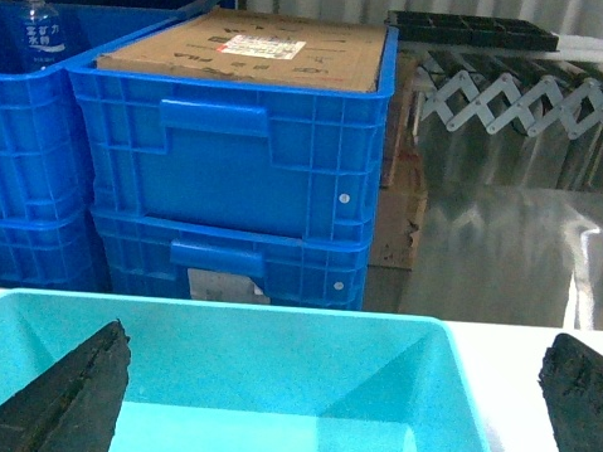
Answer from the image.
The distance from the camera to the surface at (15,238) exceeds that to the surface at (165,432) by one hundred sixty-five millimetres.
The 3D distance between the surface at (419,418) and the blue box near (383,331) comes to seventy-eight millimetres.
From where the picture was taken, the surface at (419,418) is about three hundred seventy-five millimetres away.
